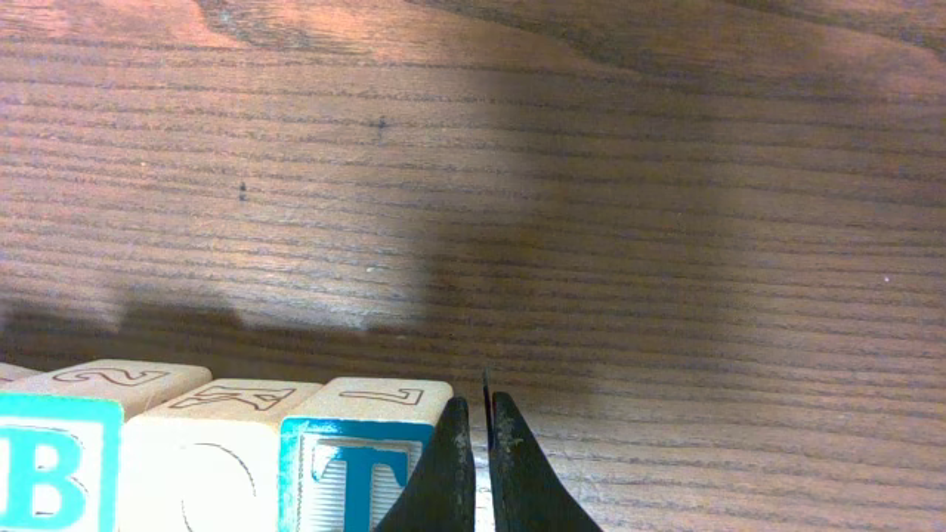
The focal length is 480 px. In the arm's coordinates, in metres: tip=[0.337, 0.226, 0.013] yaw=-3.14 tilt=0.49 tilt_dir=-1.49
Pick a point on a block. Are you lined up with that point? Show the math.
Block: pixel (356, 433)
Going straight down, the gripper lands at: (472, 411)
Gap right in the picture ≈ -0.020 m
Gap up in the picture ≈ 0.004 m
Picture right, in the arm's axes = (cos(yaw), sin(yaw)) = (cos(-3.14), sin(-3.14)) = (-1.000, -0.002)
Picture up, in the arm's axes = (-sin(yaw), cos(yaw)) = (0.002, -1.000)
Move = gap right × picture right + gap up × picture up = -0.020 × (-1.000, -0.002) + 0.004 × (0.002, -1.000) = (0.020, -0.004) m
Goal = tip + move = (0.337, 0.226) + (0.020, -0.004) = (0.357, 0.222) m
Length of the move = √(0.020² + (-0.004)²) = 0.02040 m
Lined up (within 0.02 m)? 0.02040 ≥ 0.02, so no
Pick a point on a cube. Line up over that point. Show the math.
Cube: pixel (67, 407)
Going straight down, the gripper lands at: (472, 411)
Gap right in the picture ≈ -0.076 m
Gap up in the picture ≈ 0.007 m
Picture right, in the arm's axes = (cos(yaw), sin(yaw)) = (cos(-3.14), sin(-3.14)) = (-1.000, -0.002)
Picture up, in the arm's axes = (-sin(yaw), cos(yaw)) = (0.002, -1.000)
Move = gap right × picture right + gap up × picture up = -0.076 × (-1.000, -0.002) + 0.007 × (0.002, -1.000) = (0.076, -0.007) m
Goal = tip + move = (0.337, 0.226) + (0.076, -0.007) = (0.413, 0.219) m
Length of the move = √(0.076² + (-0.007)²) = 0.076 m
Lined up to begin with (within 0.02 m)? 0.076 ≥ 0.02, so no
